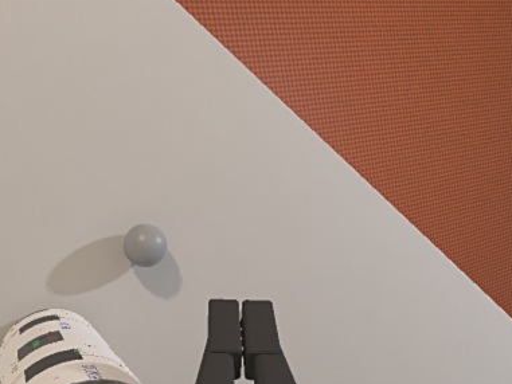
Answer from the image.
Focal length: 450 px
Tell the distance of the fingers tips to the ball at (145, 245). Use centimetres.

Approximately 10.6 cm

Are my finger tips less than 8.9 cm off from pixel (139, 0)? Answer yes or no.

No

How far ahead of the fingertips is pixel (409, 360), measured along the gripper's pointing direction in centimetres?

Approximately 15.6 cm

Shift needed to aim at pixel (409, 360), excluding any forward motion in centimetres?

Right: 14.9 cm, down: 16.2 cm

